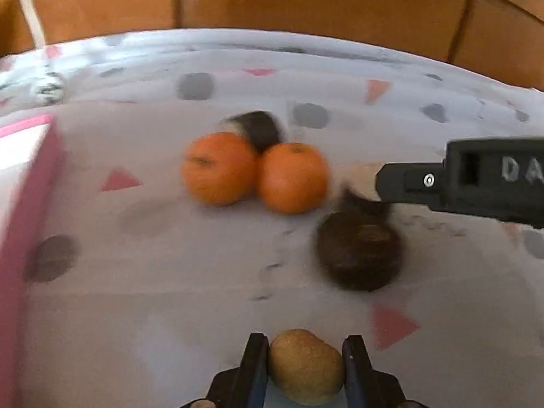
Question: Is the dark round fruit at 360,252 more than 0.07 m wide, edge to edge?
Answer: Nope

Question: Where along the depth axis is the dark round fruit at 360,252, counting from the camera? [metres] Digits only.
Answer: 0.145

